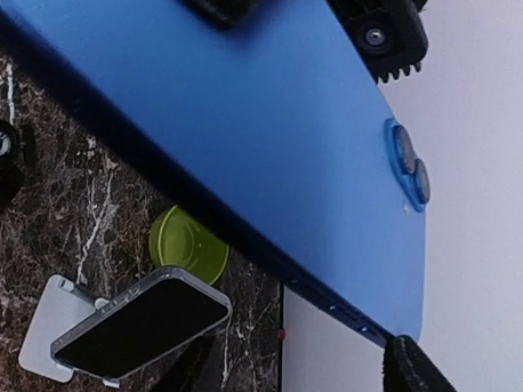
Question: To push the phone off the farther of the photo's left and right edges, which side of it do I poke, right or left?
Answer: left

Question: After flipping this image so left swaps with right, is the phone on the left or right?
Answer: right

